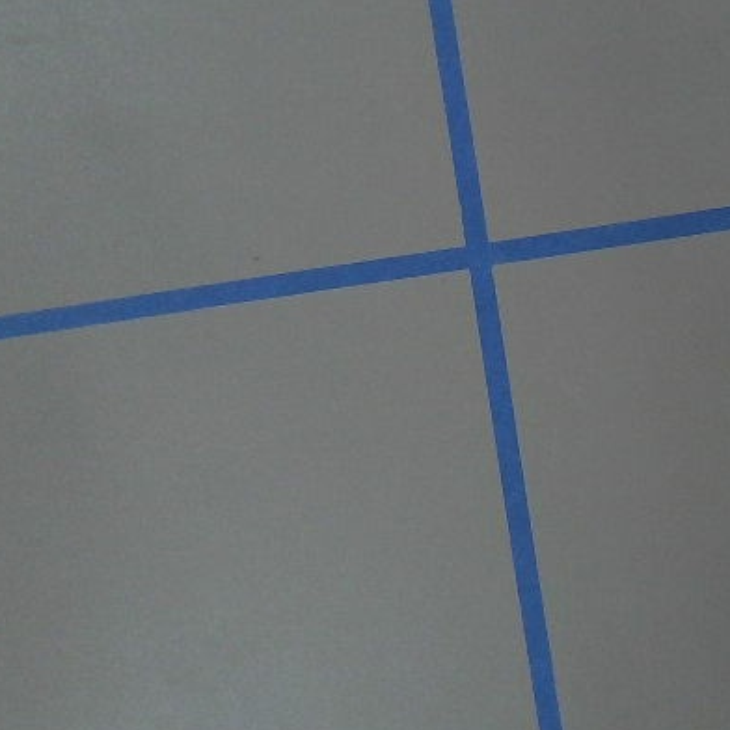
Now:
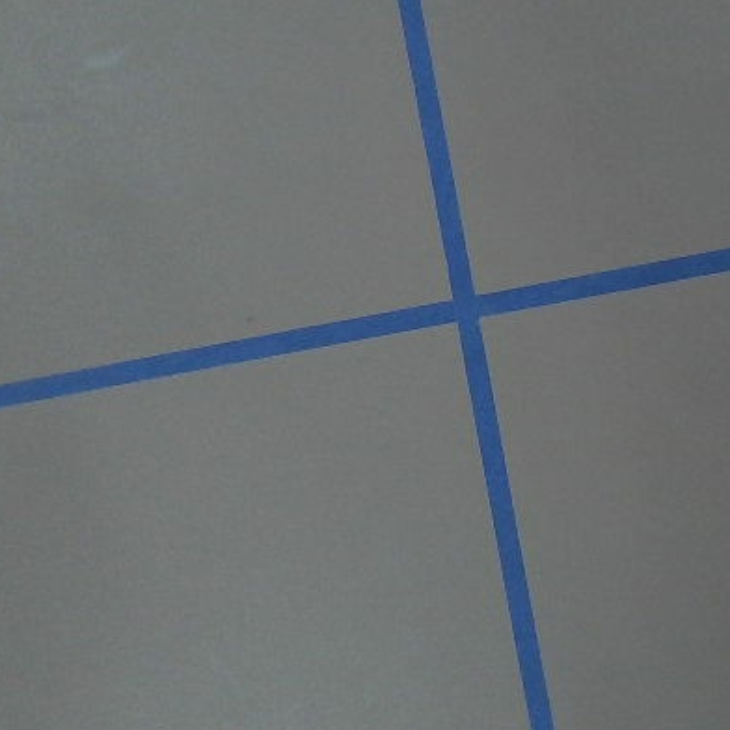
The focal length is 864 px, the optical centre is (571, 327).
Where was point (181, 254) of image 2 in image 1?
[187, 189]
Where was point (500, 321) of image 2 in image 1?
[513, 269]
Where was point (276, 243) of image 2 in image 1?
[285, 180]
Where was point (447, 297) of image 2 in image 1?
[460, 242]
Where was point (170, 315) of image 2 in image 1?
[174, 252]
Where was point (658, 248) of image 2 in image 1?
[678, 200]
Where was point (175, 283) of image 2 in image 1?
[181, 219]
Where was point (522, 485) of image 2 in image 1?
[530, 437]
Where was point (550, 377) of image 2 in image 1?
[563, 328]
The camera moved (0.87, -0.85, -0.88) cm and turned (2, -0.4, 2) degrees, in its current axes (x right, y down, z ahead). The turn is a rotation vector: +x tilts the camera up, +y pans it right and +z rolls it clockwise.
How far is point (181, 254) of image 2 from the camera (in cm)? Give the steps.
Same point in image 1: (187, 189)
Lens distortion: small
With the camera's turn undone = (187, 189) rotated by (-2, 0.4, -2) degrees = (192, 233)
Shift in y = 233 - 254 = -21 px
Pixels from centre = 233 - 327 = -94 px
Depth = (focal length * move down - pixels from centre * move ahead) / shift = (864 * (-0.85) - (-94) * (-0.88)) / (-21) = (-734.4 - 82.72) / (-21) = -817.12 / (-21) = 38.9 cm
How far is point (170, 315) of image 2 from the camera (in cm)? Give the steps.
Same point in image 1: (174, 252)
Lens distortion: small
With the camera's turn undone = (174, 252) rotated by (-2, 0.4, -2) degrees = (180, 296)
Shift in y = 296 - 315 = -19 px
Pixels from centre = 296 - 327 = -31 px
Depth = (focal length * move down - pixels from centre * move ahead) / shift = (864 * (-0.85) - (-31) * (-0.88)) / (-19) = (-734.4 - 27.28) / (-19) = -761.68 / (-19) = 40.1 cm
